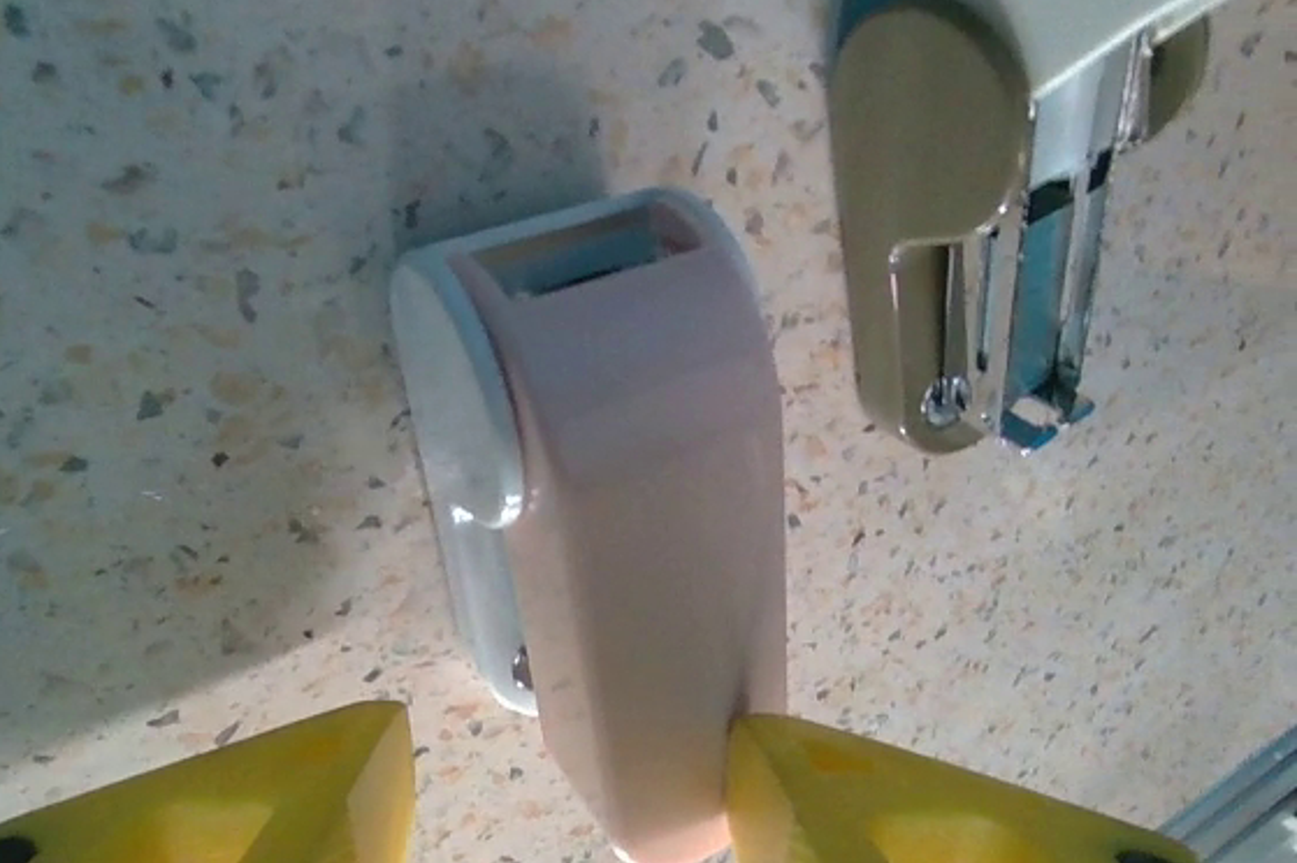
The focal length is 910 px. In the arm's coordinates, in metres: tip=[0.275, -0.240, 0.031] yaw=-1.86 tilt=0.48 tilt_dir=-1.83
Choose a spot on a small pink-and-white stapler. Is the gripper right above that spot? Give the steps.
Small pink-and-white stapler: at (636, 539)
Spot straight below the gripper: (566, 752)
Gap right in the picture ≈ 0.001 m
Gap up in the picture ≈ 0.033 m
Picture right, in the arm's axes = (cos(yaw), sin(yaw)) = (cos(-1.86), sin(-1.86)) = (-0.285, -0.958)
Picture up, in the arm's axes = (-sin(yaw), cos(yaw)) = (0.958, -0.285)
Move = gap right × picture right + gap up × picture up = 0.001 × (-0.285, -0.958) + 0.033 × (0.958, -0.285) = (0.031, -0.010) m
Goal = tip + move = (0.275, -0.240) + (0.031, -0.010) = (0.306, -0.250) m
Distance to move = √(0.031² + (-0.010)²) = 0.033 m
Lined up (within 0.02 m)? 0.033 ≥ 0.02, so no
